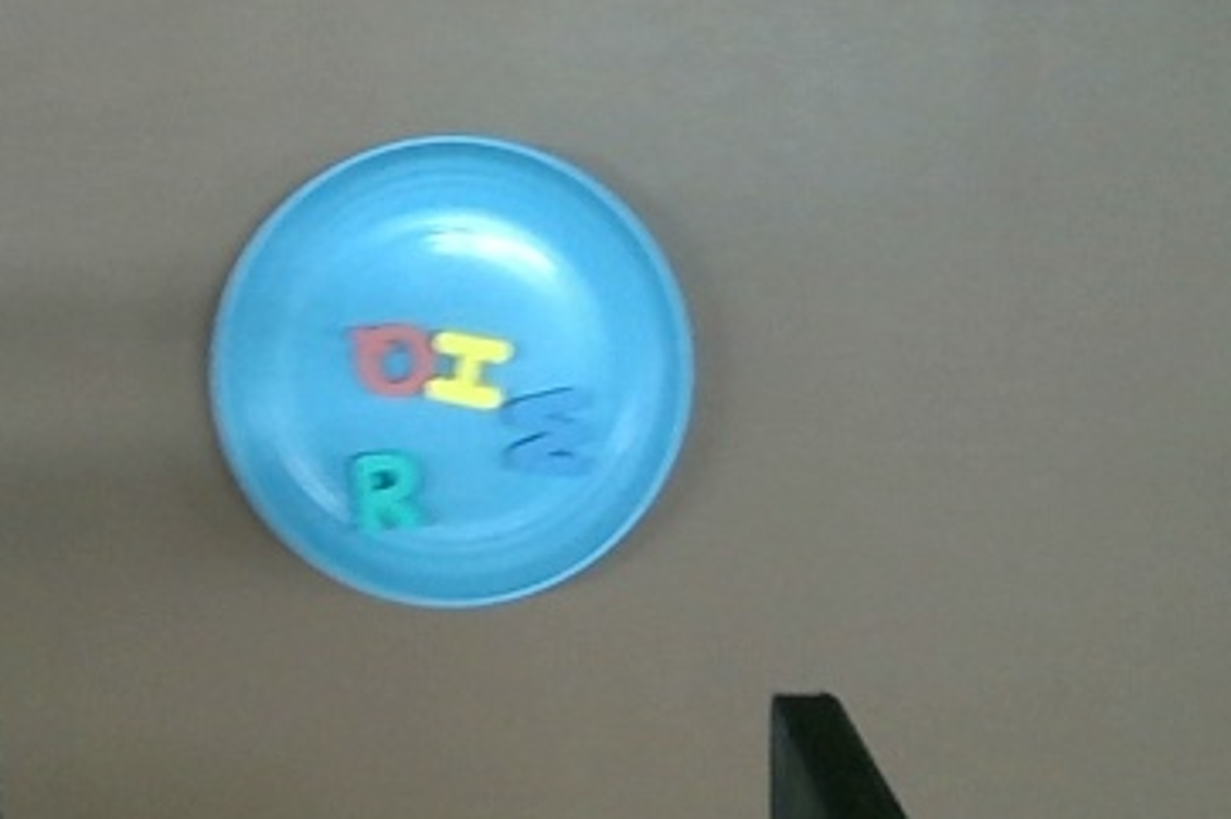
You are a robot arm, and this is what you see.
Q1. What's the blue plate seen at (453, 341)'s width? (Unit: centimetres)
A1. 20.0

Q2. Please report the distance between the lens and the blue plate seen at (453, 341). (Unit: centimetres)
A2. 56.2

